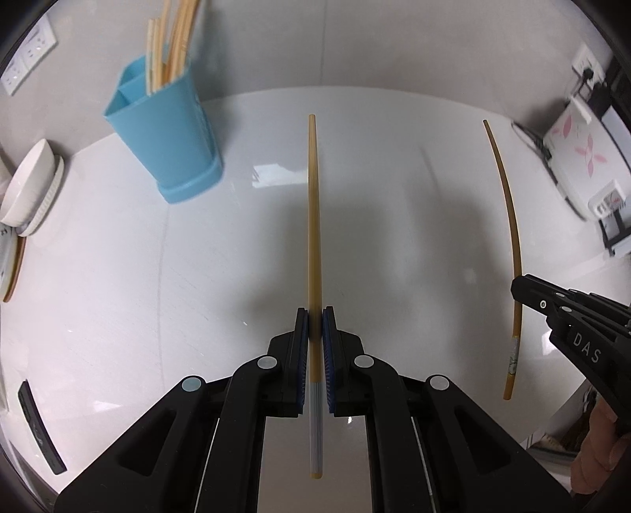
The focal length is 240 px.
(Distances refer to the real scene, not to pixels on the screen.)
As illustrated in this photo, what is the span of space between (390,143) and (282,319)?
0.238 m

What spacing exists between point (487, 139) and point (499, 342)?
12.66 inches

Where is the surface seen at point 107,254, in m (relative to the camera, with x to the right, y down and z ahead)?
(-0.236, -0.006, 0.204)

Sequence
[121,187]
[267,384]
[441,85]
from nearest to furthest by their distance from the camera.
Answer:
[267,384] < [121,187] < [441,85]

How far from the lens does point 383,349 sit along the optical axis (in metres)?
0.186

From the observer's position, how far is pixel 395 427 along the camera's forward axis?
1.93 inches

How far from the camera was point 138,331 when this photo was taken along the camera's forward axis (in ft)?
0.590

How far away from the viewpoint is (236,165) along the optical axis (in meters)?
0.244

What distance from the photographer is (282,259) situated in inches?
8.25

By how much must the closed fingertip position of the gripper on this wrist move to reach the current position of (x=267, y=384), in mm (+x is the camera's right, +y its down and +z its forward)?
(-15, 6, -59)

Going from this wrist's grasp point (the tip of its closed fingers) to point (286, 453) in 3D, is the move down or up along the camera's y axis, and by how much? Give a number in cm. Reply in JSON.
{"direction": "down", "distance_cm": 12.6}

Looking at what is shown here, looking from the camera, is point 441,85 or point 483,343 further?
point 441,85

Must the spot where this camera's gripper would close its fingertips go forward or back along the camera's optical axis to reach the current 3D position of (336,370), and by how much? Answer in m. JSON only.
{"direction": "back", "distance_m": 0.055}

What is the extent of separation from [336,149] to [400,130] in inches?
4.07

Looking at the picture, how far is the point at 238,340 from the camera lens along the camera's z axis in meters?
0.185

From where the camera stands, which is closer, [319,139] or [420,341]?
[420,341]

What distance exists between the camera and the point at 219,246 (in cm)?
21.2

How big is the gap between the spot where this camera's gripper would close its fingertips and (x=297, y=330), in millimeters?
32

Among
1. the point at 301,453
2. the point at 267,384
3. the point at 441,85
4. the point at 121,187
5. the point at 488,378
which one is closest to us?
the point at 267,384

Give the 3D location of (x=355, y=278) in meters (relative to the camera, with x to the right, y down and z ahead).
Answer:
(0.036, 0.016, 0.206)

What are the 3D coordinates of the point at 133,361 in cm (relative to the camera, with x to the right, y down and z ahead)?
(-17.2, 9.7, 17.0)

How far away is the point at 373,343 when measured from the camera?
188 mm

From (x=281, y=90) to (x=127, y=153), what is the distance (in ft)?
0.816

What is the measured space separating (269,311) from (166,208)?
16.0cm

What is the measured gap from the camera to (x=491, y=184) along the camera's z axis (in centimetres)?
25.7

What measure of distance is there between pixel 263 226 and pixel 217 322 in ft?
0.315

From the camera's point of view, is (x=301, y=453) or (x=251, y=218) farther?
(x=251, y=218)
